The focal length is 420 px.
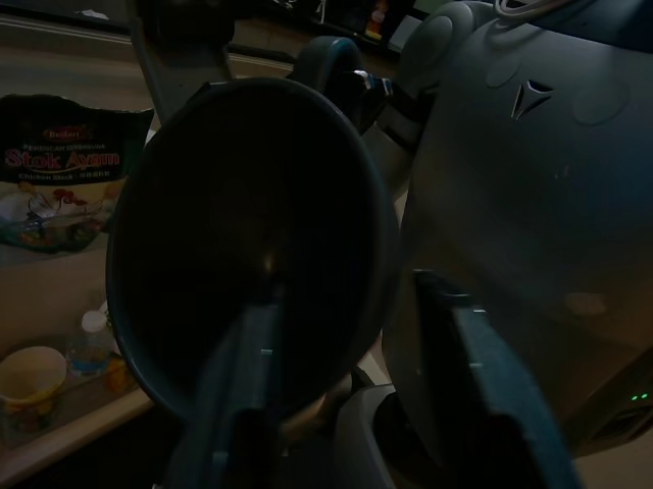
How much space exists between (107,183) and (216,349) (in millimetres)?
465

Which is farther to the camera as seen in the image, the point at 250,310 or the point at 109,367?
the point at 109,367

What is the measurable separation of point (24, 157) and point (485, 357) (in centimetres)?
47.0

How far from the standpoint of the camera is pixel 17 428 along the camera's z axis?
608mm

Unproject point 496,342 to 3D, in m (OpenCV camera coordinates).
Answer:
(0.033, 0.020, 0.079)

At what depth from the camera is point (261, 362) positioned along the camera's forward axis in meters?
0.075

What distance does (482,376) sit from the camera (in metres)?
0.071

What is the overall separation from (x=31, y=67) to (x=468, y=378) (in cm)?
52.0

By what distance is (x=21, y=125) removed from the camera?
0.385m

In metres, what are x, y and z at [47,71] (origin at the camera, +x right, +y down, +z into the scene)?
(-0.292, -0.175, 0.438)

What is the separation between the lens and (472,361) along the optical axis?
2.88 inches

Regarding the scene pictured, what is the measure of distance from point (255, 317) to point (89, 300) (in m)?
0.642

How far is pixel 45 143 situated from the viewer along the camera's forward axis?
0.407m

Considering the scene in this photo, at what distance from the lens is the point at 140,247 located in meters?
0.134

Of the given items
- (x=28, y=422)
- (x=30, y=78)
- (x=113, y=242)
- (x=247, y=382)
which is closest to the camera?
(x=247, y=382)

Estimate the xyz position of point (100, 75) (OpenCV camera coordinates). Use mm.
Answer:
(-257, -187, 476)

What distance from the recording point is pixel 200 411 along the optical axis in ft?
0.227

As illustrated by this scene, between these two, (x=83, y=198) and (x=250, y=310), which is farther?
(x=83, y=198)

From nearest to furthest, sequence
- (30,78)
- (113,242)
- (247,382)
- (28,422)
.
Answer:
(247,382), (113,242), (30,78), (28,422)

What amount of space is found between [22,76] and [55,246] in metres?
0.179

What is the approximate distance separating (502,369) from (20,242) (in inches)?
20.57

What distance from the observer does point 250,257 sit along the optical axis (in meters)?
0.143
